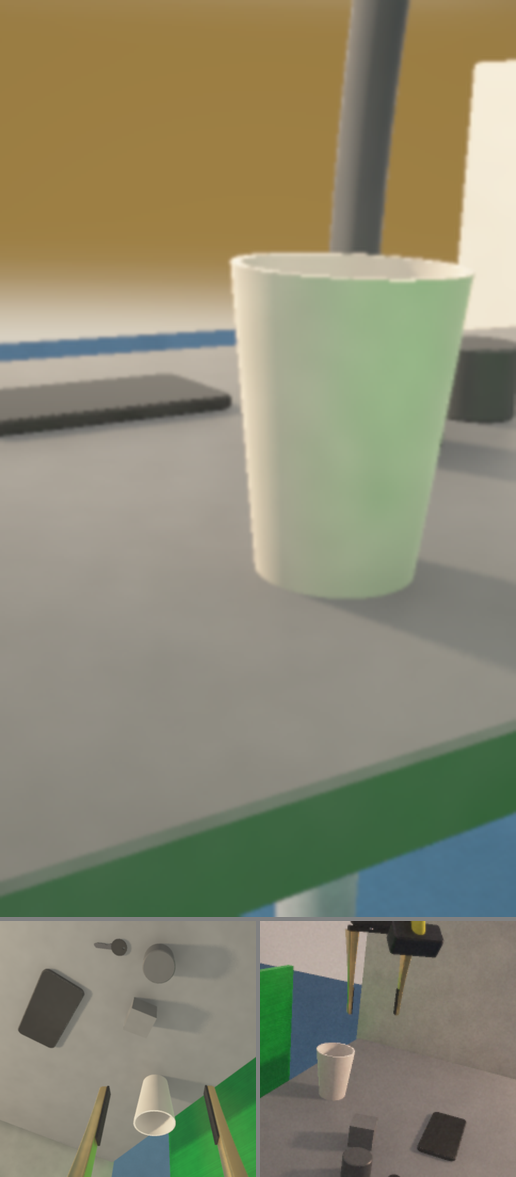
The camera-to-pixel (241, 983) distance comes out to thirty-six centimetres.
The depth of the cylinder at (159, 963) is thirty-two centimetres.
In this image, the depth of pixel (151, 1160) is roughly two hundred twenty-four centimetres.
